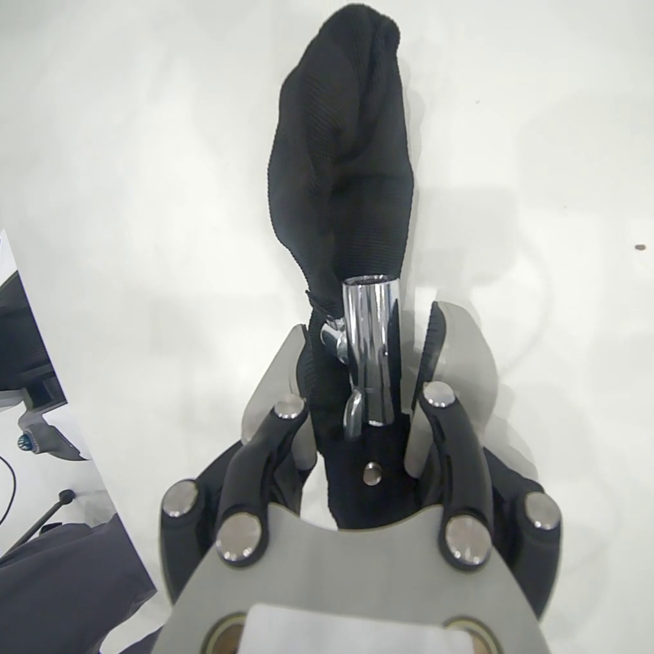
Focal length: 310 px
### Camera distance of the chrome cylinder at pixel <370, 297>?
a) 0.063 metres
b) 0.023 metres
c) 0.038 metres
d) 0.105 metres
d)

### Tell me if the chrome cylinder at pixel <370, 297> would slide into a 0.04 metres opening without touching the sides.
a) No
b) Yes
b)

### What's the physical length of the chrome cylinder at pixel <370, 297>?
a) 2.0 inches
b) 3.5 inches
a)

